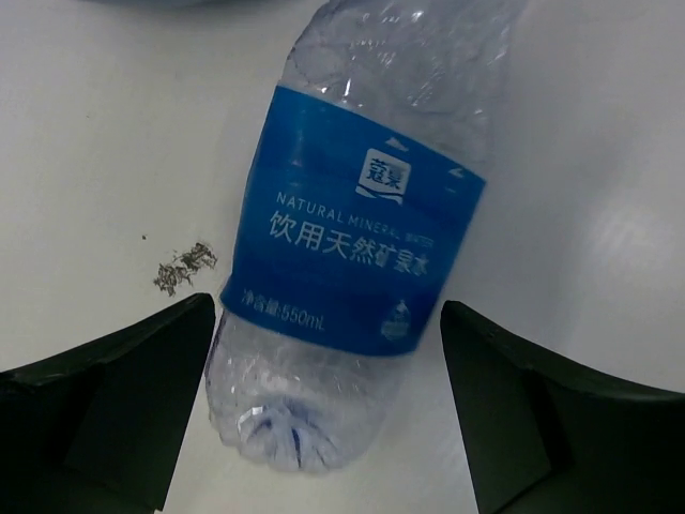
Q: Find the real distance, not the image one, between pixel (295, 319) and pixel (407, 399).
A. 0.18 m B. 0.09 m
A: B
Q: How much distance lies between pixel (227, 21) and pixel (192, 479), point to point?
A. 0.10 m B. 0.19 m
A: B
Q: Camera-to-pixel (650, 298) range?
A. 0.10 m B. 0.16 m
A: B
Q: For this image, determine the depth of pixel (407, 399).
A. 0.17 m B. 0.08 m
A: A
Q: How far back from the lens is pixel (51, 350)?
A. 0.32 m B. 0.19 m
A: B
